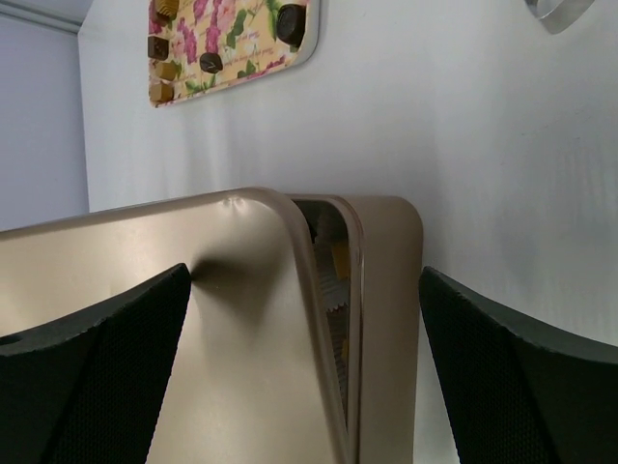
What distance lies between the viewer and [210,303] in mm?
150

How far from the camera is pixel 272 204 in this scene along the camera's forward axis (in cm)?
13.1

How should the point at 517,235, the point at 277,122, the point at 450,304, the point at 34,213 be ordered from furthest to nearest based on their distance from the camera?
the point at 34,213
the point at 277,122
the point at 517,235
the point at 450,304

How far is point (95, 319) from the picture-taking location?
0.091 metres

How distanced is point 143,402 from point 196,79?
0.365m

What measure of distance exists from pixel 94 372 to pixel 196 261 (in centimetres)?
6.7

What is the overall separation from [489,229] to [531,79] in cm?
7.0

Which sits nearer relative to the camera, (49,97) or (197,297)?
(197,297)

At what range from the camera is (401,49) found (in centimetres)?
21.7

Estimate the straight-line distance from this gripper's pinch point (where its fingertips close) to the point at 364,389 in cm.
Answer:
7.3

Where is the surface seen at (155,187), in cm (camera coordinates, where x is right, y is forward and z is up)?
(-20.6, 50.2, 5.9)

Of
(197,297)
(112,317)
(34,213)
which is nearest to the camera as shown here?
(112,317)

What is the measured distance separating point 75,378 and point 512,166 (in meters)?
0.184

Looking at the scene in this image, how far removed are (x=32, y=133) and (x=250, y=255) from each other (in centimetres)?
84.7

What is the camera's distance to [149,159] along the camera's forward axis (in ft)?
1.691

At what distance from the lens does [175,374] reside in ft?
0.548

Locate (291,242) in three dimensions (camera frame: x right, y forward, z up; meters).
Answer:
(-0.007, 0.130, -0.004)

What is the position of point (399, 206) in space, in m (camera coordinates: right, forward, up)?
(0.049, 0.208, 0.014)

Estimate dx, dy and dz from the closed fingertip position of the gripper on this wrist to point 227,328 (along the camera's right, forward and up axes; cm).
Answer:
(-3.0, 0.0, -2.0)

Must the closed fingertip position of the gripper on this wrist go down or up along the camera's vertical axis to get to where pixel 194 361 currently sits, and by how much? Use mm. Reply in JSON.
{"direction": "down", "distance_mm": 37}

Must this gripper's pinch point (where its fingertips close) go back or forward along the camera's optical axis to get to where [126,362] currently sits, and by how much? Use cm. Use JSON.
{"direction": "back", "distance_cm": 5.0}

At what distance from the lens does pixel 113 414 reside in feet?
0.307

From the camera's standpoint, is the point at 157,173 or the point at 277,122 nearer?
the point at 277,122

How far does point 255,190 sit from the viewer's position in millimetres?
135

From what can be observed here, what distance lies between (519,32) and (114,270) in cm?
21.3

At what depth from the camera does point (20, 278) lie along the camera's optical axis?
197 mm

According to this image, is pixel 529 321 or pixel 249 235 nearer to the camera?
pixel 529 321
